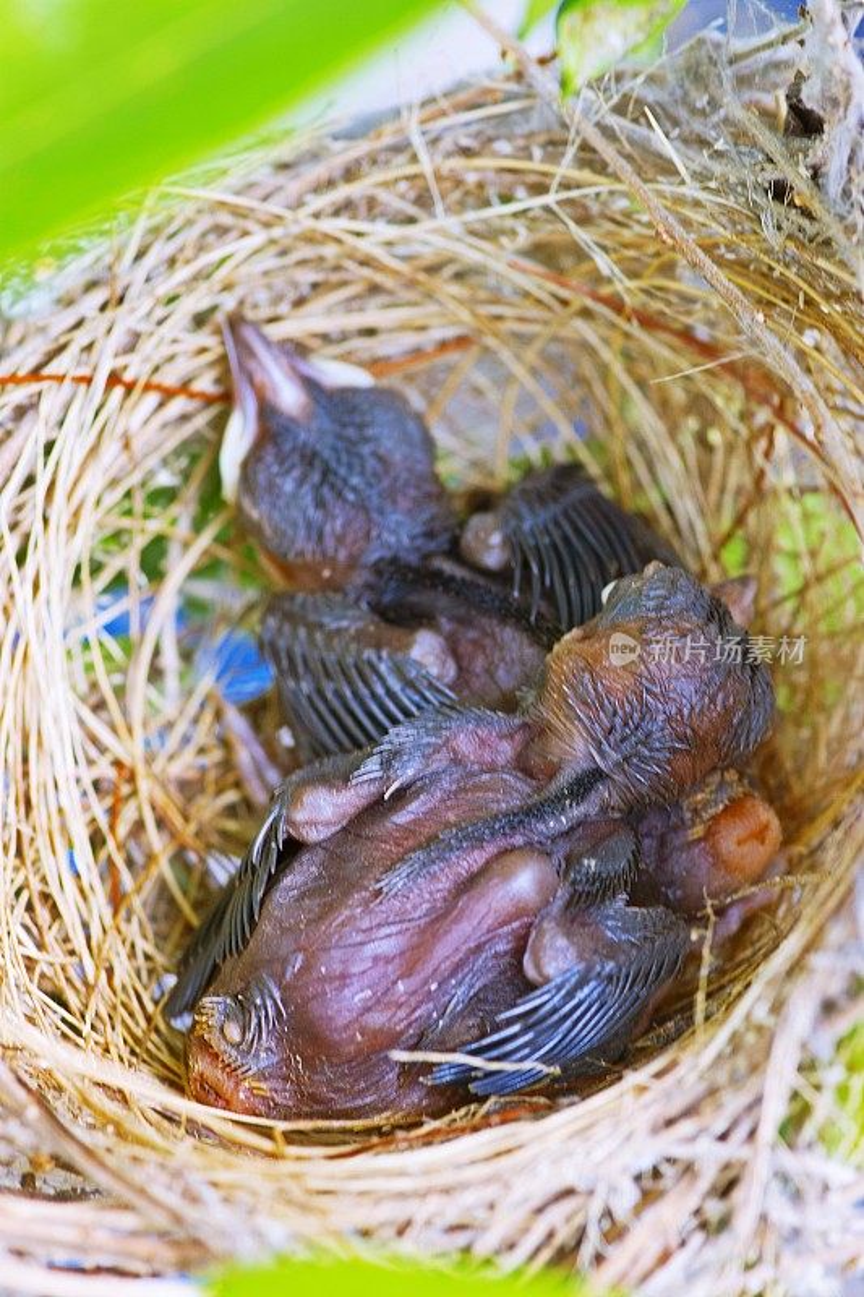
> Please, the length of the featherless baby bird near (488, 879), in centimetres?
around 5.5 cm
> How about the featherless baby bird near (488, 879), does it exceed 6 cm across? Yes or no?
no
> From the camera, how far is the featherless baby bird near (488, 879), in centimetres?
around 13.7 cm
